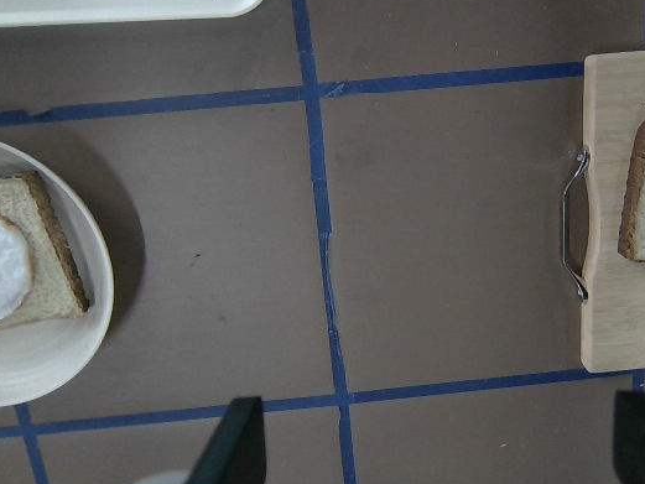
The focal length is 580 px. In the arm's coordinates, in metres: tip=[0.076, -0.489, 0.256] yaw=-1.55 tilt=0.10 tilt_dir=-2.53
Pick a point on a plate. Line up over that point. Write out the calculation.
Plate: pixel (38, 357)
Spot straight below the gripper: (389, 211)
Offset right in the image ≈ -0.259 m
Offset up in the image ≈ -0.099 m
Image right, in the arm's axes = (cos(yaw), sin(yaw)) = (cos(-1.55), sin(-1.55)) = (0.021, -1.000)
Image up, in the arm's axes = (-sin(yaw), cos(yaw)) = (1.000, 0.021)
Move = offset right × image right + offset up × image up = -0.259 × (0.021, -1.000) + (-0.099) × (1.000, 0.021) = (-0.104, 0.257) m
Target = tip + move = (0.076, -0.489) + (-0.104, 0.257) = (-0.028, -0.232) m
Length of the move = √((-0.104)² + 0.257²) = 0.277 m
Lined up already (within 0.02 m)? 0.277 ≥ 0.02, so no
